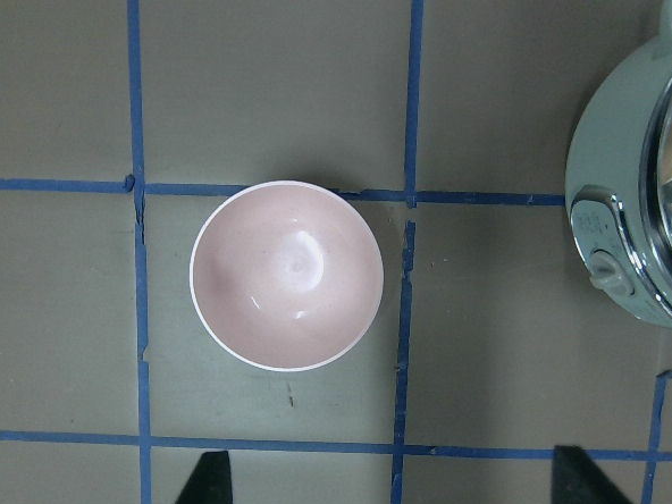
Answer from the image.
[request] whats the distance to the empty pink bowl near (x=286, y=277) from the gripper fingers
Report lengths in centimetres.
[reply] 32.0 cm
